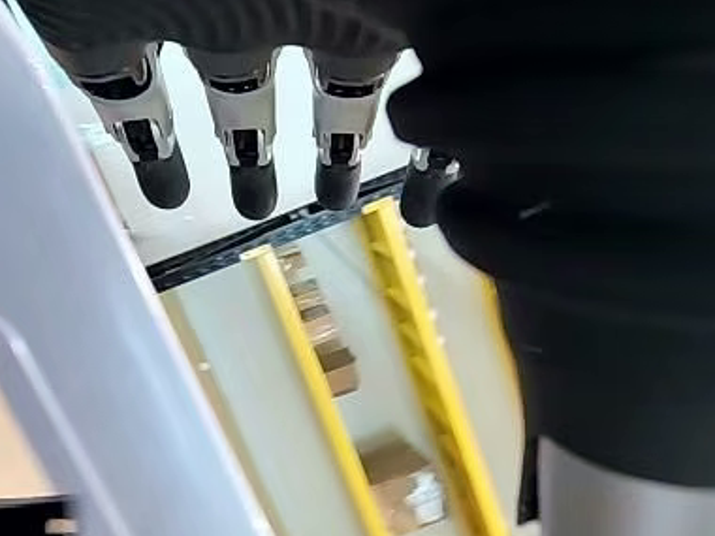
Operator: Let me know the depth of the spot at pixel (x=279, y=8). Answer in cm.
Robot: 9.0cm
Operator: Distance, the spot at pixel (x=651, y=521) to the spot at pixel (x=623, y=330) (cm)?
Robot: 2.6cm
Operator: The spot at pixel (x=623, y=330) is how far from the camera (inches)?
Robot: 2.6in
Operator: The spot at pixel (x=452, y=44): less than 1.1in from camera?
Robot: Nope
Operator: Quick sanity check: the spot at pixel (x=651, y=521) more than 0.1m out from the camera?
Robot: Nope
